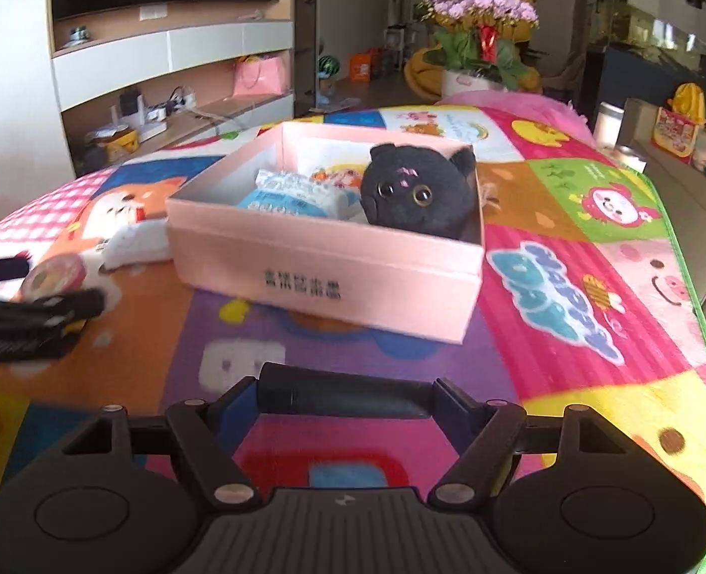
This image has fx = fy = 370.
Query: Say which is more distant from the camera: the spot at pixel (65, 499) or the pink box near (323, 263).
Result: the pink box near (323, 263)
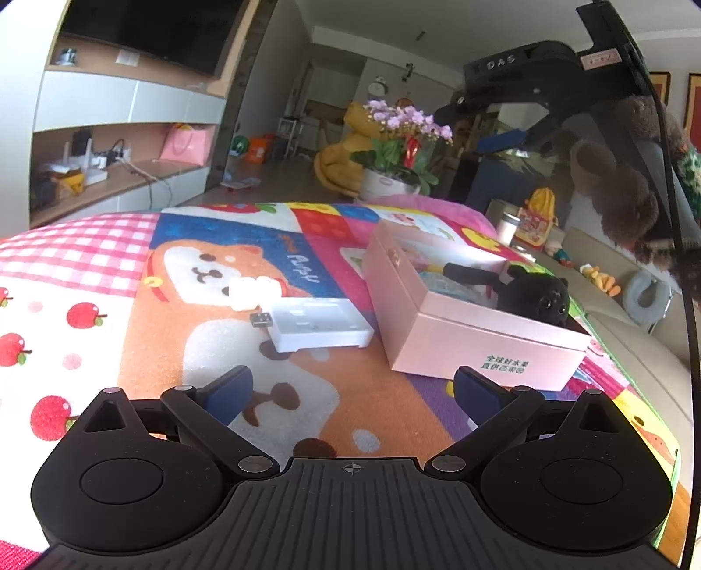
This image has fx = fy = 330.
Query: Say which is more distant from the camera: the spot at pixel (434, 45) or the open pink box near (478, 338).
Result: the spot at pixel (434, 45)
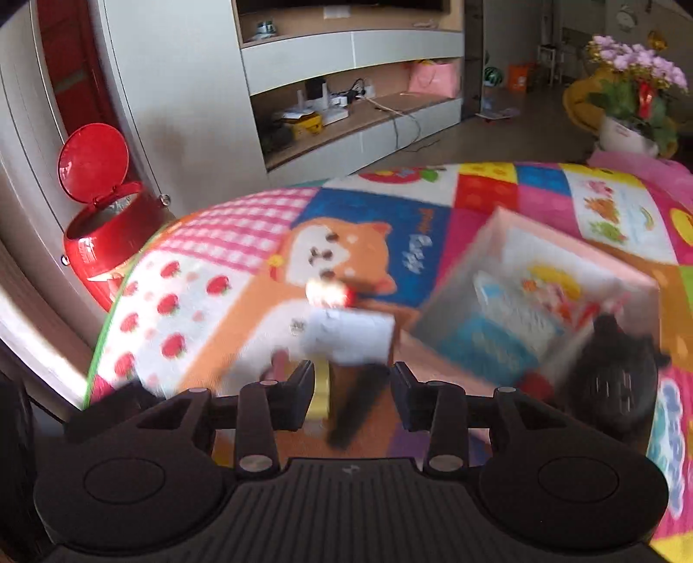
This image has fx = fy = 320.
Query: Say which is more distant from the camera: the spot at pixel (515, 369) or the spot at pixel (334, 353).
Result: the spot at pixel (334, 353)
